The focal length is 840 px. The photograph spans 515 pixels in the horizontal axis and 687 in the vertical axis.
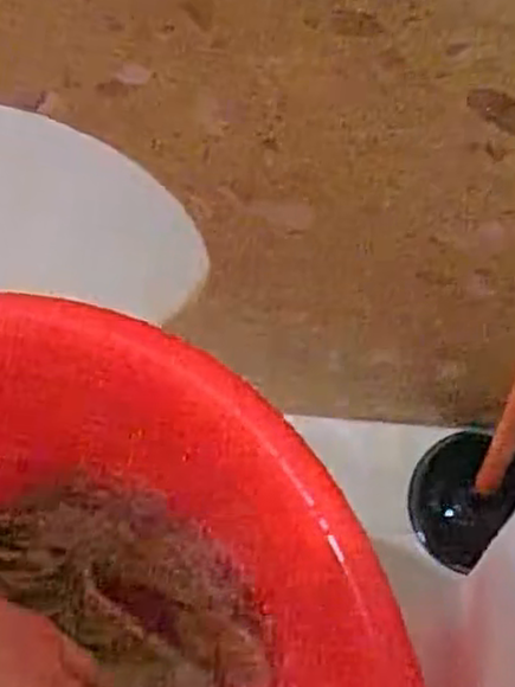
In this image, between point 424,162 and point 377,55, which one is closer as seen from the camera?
point 377,55

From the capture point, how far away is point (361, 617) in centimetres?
52.2

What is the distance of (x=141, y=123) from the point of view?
0.590 metres

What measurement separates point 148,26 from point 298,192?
0.187 meters

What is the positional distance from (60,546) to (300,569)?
0.146m

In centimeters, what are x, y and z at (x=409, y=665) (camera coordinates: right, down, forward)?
(8.9, 18.4, 50.9)

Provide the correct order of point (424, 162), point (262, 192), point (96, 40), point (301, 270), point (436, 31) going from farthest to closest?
point (301, 270) → point (262, 192) → point (424, 162) → point (96, 40) → point (436, 31)

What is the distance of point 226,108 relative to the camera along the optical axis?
1.840 ft

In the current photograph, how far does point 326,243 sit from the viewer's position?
27.91 inches

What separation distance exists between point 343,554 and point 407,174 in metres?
0.265

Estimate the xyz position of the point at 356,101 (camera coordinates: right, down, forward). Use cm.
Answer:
(6.4, -15.7, 53.0)

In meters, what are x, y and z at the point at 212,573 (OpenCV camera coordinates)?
(-0.026, 0.138, 0.538)

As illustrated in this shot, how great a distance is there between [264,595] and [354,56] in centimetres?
33.2

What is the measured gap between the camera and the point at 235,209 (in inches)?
26.48

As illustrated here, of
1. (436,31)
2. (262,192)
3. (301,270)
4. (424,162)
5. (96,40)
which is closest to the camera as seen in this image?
(436,31)

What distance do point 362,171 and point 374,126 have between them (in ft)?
0.186

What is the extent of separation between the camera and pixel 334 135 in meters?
0.571

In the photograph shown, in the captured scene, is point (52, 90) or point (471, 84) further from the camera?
point (52, 90)

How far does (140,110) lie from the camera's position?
1.897ft

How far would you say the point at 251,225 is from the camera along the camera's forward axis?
69.3cm

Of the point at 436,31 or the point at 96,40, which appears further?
the point at 96,40

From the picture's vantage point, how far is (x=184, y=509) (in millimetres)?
543

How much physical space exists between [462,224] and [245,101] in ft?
0.678
